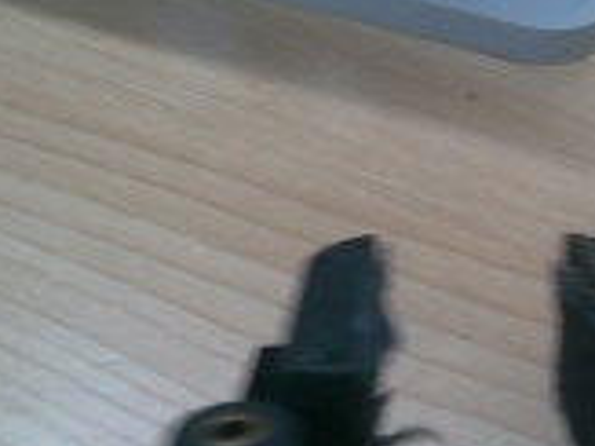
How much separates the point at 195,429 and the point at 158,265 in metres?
0.13

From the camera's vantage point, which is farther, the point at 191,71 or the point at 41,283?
the point at 191,71

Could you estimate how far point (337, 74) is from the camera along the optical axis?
0.766ft

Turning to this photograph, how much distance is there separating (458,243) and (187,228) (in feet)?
0.22

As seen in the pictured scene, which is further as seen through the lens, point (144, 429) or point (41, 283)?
point (41, 283)

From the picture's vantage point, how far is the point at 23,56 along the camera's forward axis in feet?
0.83

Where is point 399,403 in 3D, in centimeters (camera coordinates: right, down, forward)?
(2.1, 3.8, 16.2)

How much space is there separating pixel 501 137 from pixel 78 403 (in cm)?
12.4

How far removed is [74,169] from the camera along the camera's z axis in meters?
0.22

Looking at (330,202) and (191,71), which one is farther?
(191,71)

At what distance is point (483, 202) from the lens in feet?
0.64

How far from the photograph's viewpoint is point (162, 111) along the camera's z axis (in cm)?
23.0

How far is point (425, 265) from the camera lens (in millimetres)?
185

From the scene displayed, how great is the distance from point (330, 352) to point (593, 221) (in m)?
0.13

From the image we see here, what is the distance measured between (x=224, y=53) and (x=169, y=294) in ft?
0.29

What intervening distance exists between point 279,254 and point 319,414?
0.387 feet

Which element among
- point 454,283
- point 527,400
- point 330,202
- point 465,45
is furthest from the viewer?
point 465,45

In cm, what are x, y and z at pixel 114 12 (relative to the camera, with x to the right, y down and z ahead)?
(-5.6, -6.6, 26.3)

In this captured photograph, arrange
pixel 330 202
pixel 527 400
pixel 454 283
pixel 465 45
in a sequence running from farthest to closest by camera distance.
1. pixel 465 45
2. pixel 330 202
3. pixel 454 283
4. pixel 527 400

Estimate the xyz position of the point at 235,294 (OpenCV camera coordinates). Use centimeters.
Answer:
(-1.4, 1.6, 18.5)

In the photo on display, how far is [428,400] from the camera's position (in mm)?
162

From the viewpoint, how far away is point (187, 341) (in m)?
0.18

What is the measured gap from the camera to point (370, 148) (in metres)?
0.21
